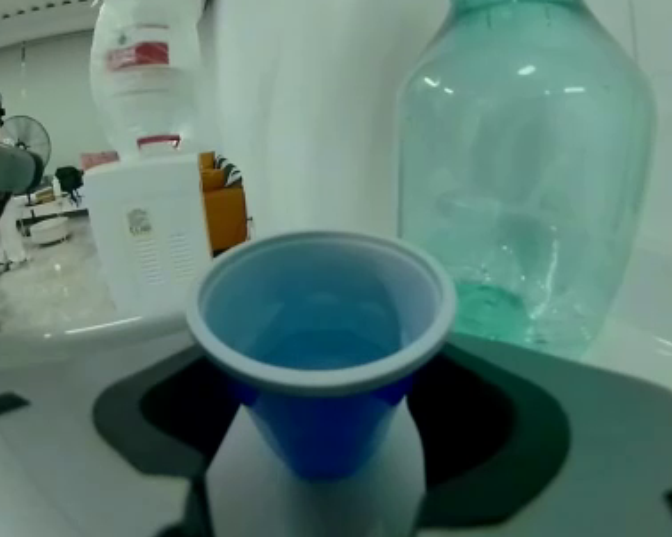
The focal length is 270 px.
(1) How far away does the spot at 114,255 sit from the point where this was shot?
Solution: Around 21.3 in
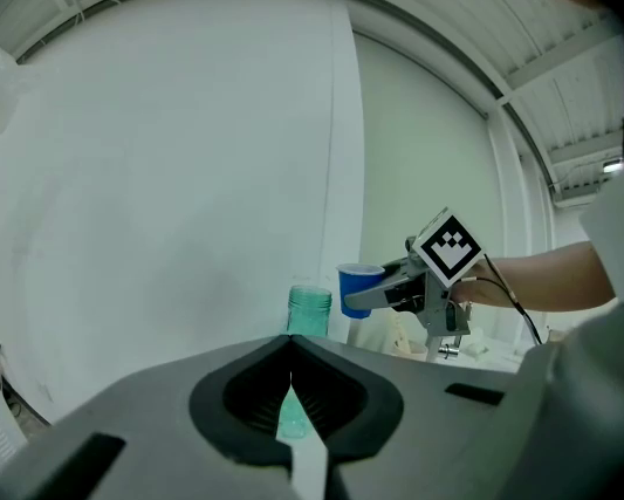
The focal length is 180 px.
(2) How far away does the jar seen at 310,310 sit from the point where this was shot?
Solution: Around 9.2 in
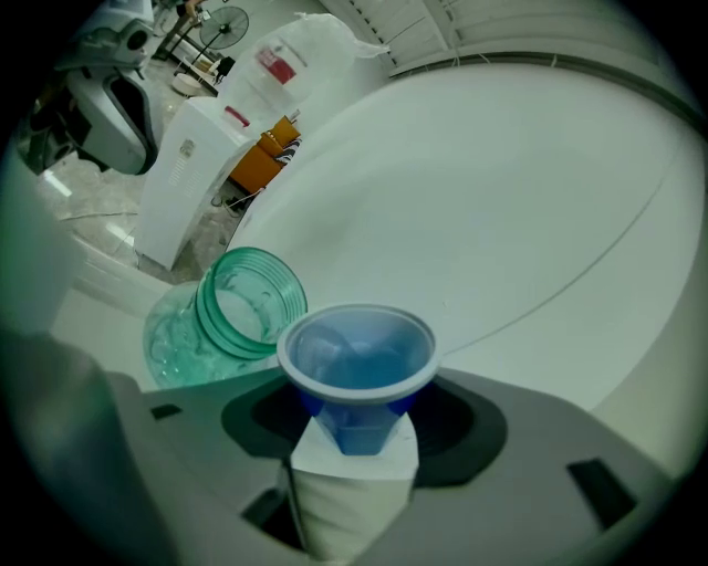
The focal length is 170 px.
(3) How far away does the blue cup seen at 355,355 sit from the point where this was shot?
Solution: Around 3.9 in
